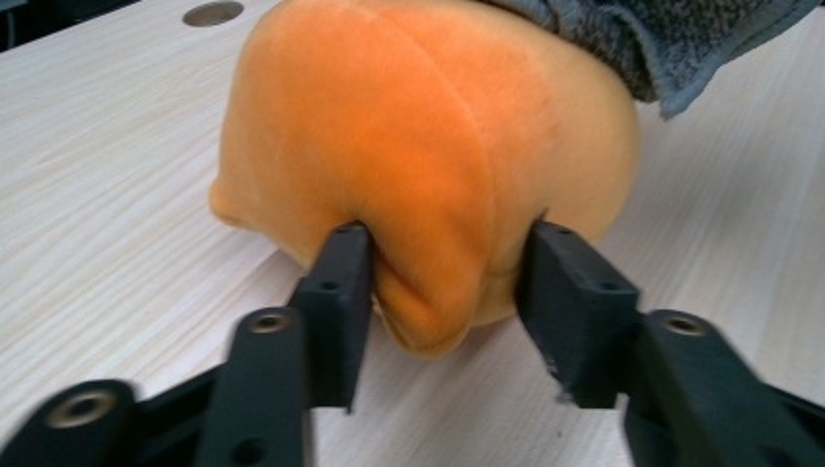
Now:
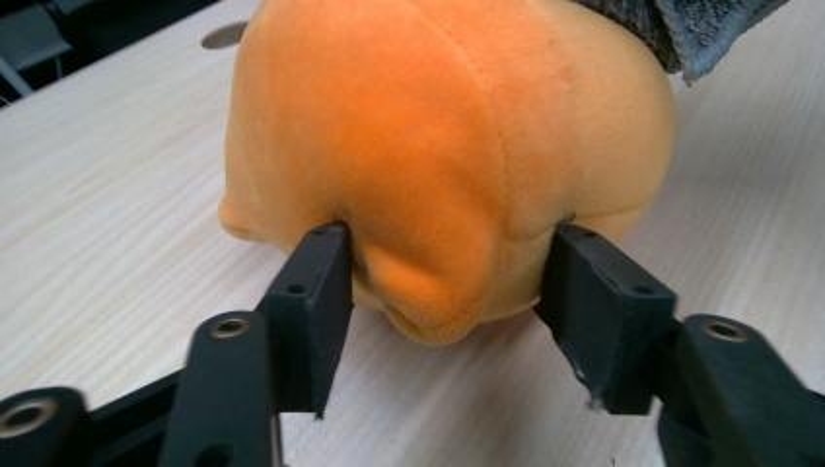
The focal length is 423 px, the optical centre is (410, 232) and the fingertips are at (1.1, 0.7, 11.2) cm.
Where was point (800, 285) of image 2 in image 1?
[725, 289]
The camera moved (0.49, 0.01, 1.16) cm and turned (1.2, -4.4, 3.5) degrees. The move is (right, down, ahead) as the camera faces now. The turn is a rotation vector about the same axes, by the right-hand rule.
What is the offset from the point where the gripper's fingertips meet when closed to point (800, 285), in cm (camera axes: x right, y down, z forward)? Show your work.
Match in image 1: (725, 289)
Lens distortion: small
With the camera's turn undone = (725, 289) rotated by (-1.2, 4.4, -3.5) degrees = (783, 280)
Shift in x = 783 - 800 = -17 px
Pixels from centre = 783 - 410 = 373 px
Depth = (focal length * move right - pixels from centre * move ahead) / shift = (423 * 0.49 - 373 * 1.16) / (-17) = (207.27 - 432.68) / (-17) = -225.41 / (-17) = 13.3 cm
Right of the camera = (x - centre x) * depth / focal length = (800 - 410) * 13.3 / 423 = 12.3 cm
Down from the camera = (y - centre y) * depth / focal length = (285 - 232) * 13.3 / 423 = 1.7 cm
Offset = (right, down, depth) - fingertips = (12.3, 1.7, 13.3) - (1.1, 0.7, 11.2) = (11.2, 1.0, 2.1) cm
Between the fingers? no
